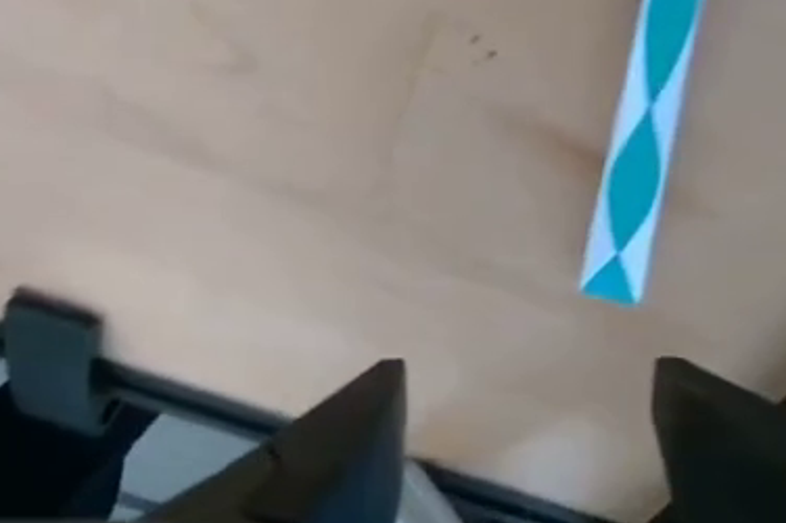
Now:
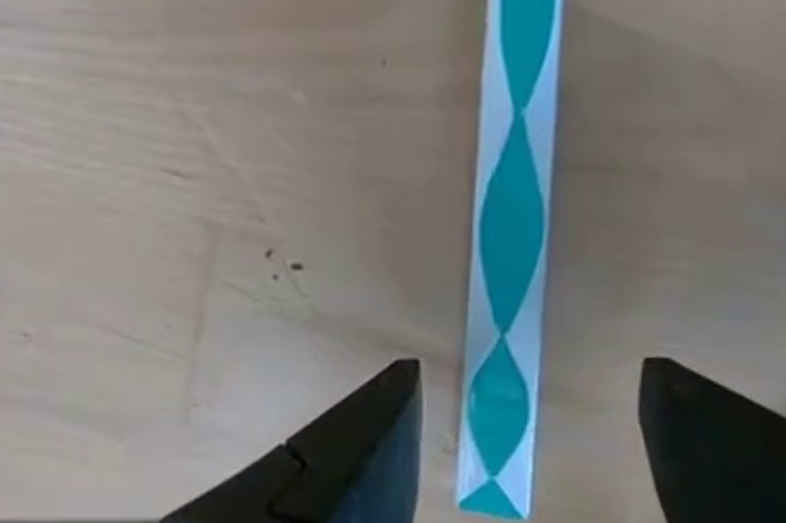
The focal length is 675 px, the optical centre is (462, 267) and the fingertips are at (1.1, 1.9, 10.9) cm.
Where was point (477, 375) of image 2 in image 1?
[621, 151]
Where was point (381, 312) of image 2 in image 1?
[546, 107]
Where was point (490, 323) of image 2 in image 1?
[643, 96]
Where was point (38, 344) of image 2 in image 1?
[274, 114]
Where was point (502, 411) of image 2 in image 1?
[637, 182]
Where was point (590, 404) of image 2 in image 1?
[704, 212]
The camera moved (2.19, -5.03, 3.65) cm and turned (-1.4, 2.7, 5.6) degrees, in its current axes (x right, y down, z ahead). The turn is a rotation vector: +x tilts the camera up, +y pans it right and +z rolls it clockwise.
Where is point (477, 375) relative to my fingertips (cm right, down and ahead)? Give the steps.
Match in image 1: (621, 151)
Lens distortion: small
With the camera's turn undone = (621, 151) rotated by (1.4, -2.7, -5.6) degrees = (576, 122)
Disparity in y = 122 − 375 = -253 px
Pixels from centre = 122 − 267 = -145 px
Depth = (focal length × move down − pixels from centre × move ahead) / disparity = (675 × (-5.03) − (-145) × 3.65) / (-253) = (-3395.25 − (-529.25)) / (-253) = -2866 / (-253) = 11.3 cm
Right of the camera = (x − centre x) × depth / focal length = (477 − 462) × 11.3 / 675 = 0.3 cm
Down from the camera = (y − centre y) × depth / focal length = (375 − 267) × 11.3 / 675 = 1.8 cm
From the fingertips = (right, down, depth) − fingertips = (0.3, 1.8, 11.3) − (1.1, 1.9, 10.9) = (-0.8, -0.1, 0.4) cm
Is that point where the fingertips would close? yes
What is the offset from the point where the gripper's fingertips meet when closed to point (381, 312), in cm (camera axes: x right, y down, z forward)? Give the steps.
Match in image 1: (546, 107)
Lens distortion: small
With the camera's turn undone = (546, 107) rotated by (1.4, -2.7, -5.6) degrees = (498, 84)
Disparity in y = 84 − 312 = -228 px
Pixels from centre = 84 − 267 = -183 px
Depth = (focal length × move down − pixels from centre × move ahead) / disparity = (675 × (-5.03) − (-183) × 3.65) / (-228) = (-3395.25 − (-667.95)) / (-228) = -2727.3 / (-228) = 12.0 cm
Right of the camera = (x − centre x) × depth / focal length = (381 − 462) × 12.0 / 675 = -1.4 cm
Down from the camera = (y − centre y) × depth / focal length = (312 − 267) × 12.0 / 675 = 0.8 cm
From the fingertips = (right, down, depth) − fingertips = (-1.4, 0.8, 12.0) − (1.1, 1.9, 10.9) = (-2.5, -1.1, 1.1) cm
Is that point where the fingertips would close? maybe
